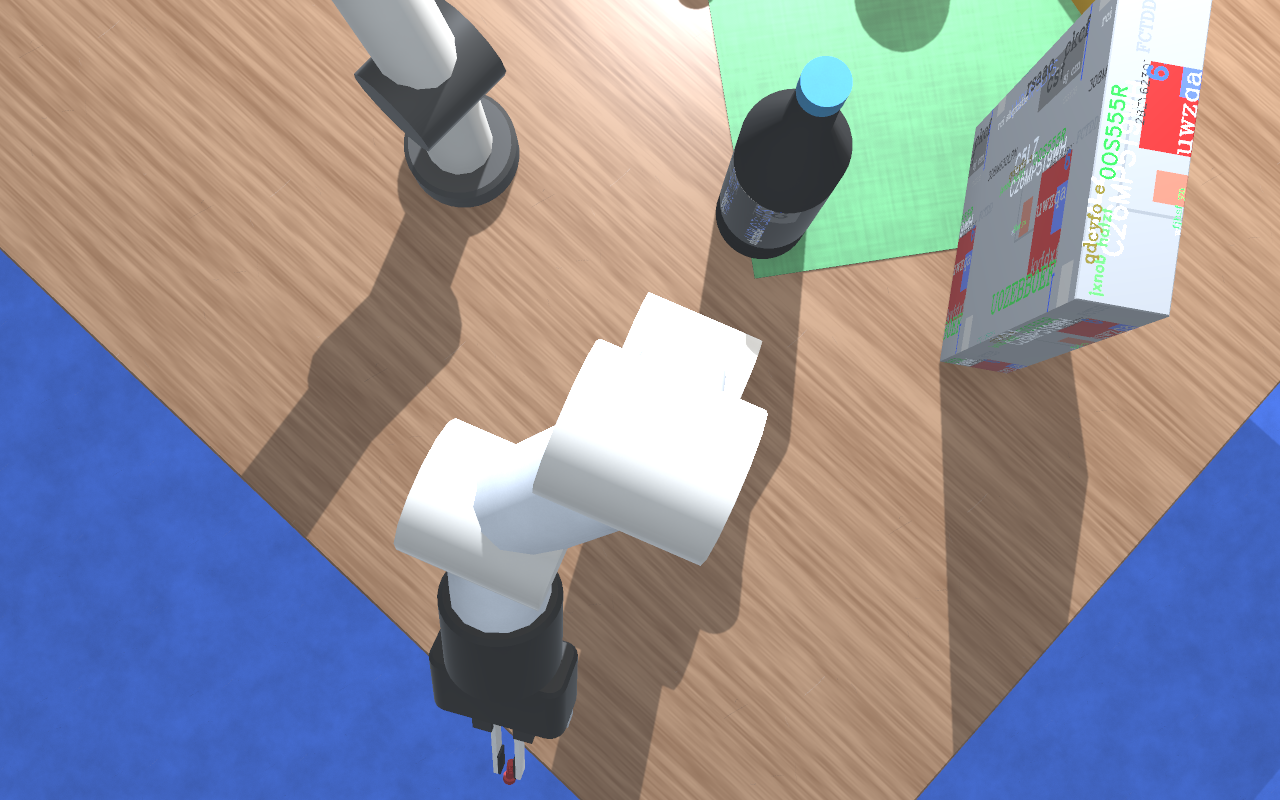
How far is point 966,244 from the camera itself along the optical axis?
3.095 feet

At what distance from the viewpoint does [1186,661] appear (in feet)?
5.82

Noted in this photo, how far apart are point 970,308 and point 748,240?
17.7 cm

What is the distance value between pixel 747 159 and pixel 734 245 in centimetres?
18.1

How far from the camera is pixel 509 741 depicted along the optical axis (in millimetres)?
1742

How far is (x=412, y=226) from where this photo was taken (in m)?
0.97

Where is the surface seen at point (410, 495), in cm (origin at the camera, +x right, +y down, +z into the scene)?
(-11.7, 4.9, 60.3)

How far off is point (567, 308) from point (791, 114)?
12.15 inches

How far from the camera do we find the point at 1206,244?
978 millimetres

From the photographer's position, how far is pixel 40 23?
3.201ft

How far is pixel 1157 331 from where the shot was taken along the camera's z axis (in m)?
0.97

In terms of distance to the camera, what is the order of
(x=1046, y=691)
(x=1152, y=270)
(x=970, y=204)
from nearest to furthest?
(x=1152, y=270)
(x=970, y=204)
(x=1046, y=691)

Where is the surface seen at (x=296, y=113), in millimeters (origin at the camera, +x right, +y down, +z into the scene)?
(-283, -236, 973)

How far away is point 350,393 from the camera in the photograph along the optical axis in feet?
3.12

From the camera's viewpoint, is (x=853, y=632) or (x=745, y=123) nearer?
(x=745, y=123)

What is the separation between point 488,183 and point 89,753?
1255 mm

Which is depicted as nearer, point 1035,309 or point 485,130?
point 1035,309
